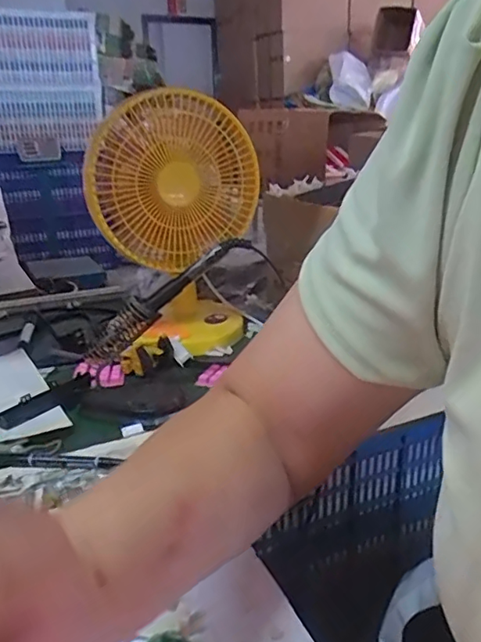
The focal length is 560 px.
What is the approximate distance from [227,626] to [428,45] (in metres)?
0.337

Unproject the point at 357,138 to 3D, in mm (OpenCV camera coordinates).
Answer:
(366, -571, 1779)

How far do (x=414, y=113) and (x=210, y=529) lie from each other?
210mm

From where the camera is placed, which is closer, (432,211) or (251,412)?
(432,211)

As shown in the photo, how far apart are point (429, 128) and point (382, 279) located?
68mm

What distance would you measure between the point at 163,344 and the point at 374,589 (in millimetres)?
785

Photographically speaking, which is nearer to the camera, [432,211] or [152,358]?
[432,211]

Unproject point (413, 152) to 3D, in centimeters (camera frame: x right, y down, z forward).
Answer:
(7.6, -7.4, 24.8)

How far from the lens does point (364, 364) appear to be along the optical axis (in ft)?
0.929

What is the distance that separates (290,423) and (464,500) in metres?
0.100

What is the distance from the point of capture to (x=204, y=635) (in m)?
0.339

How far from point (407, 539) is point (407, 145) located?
1.130 metres

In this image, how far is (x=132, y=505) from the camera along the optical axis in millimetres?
227

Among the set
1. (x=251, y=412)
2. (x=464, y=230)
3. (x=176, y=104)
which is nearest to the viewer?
(x=464, y=230)

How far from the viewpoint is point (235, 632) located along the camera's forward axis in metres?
0.341

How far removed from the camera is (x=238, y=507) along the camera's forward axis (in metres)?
0.282

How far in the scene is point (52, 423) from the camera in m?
0.559

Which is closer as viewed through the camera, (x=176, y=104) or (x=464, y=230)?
(x=464, y=230)

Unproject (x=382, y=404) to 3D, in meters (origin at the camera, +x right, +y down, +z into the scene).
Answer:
(0.081, 0.048, 0.319)

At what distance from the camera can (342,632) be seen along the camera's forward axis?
1.120 metres

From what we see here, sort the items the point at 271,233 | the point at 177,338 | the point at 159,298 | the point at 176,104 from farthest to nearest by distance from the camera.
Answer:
the point at 271,233 → the point at 177,338 → the point at 176,104 → the point at 159,298

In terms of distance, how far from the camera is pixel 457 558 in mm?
239

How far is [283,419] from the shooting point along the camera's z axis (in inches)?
12.13
